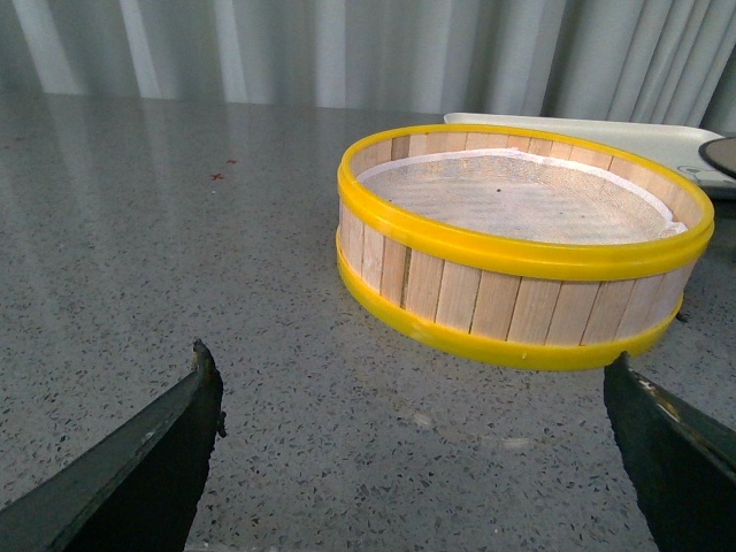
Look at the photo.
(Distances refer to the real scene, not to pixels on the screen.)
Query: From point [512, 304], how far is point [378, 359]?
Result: 0.068 meters
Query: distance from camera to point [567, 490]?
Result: 0.167 meters
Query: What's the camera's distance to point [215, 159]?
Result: 0.483 meters
